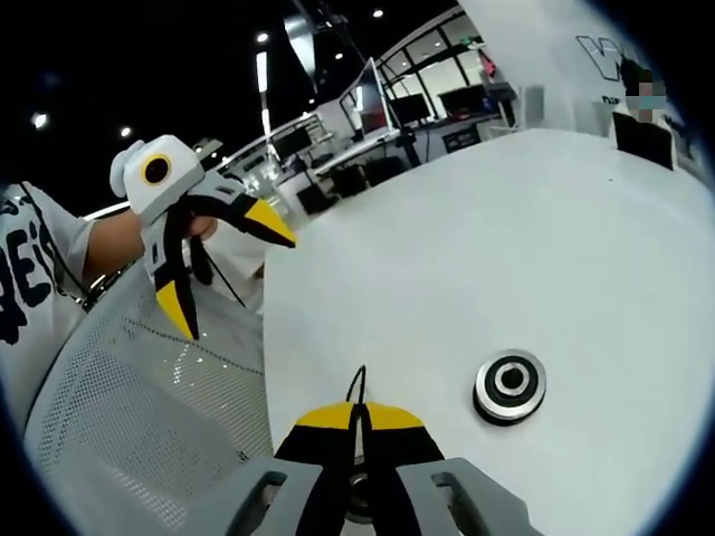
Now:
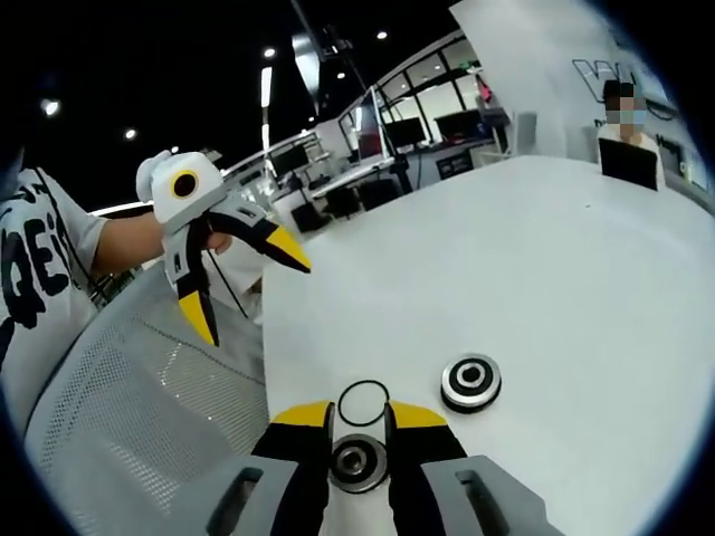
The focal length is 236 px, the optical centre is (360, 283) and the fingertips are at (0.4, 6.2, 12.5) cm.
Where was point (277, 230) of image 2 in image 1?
[256, 204]
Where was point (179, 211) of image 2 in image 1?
[154, 199]
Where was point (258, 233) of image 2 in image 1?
[237, 210]
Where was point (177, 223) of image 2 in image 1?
[153, 212]
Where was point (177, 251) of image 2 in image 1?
[154, 241]
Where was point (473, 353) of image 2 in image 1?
[511, 349]
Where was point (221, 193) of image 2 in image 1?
[198, 174]
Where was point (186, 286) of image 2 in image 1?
[163, 277]
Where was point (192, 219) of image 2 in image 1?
[170, 205]
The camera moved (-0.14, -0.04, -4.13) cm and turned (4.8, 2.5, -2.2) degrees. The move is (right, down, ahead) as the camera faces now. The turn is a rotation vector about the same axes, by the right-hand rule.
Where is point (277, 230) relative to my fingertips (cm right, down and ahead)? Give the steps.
Match in image 1: (256, 204)
Lens distortion: too large to triangulate
Depth by eye: about 19.3 cm
Right of the camera: about -7.2 cm
Down from the camera: about -4.7 cm
Offset = (right, down, depth) - fingertips = (-7.2, -4.7, 19.3) - (0.4, 6.2, 12.5) = (-7.6, -10.9, 6.8) cm
Would closing now pinch that exact spot? no
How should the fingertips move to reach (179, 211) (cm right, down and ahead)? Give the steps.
Match in image 1: (154, 199)
Lens distortion: too large to triangulate
Depth by eye: about 16.7 cm
Right of the camera: about -17.1 cm
Down from the camera: about -6.9 cm
Offset = (right, down, depth) - fingertips = (-17.1, -6.9, 16.7) - (0.4, 6.2, 12.5) = (-17.5, -13.1, 4.2) cm
Would closing now pinch that exact spot? no
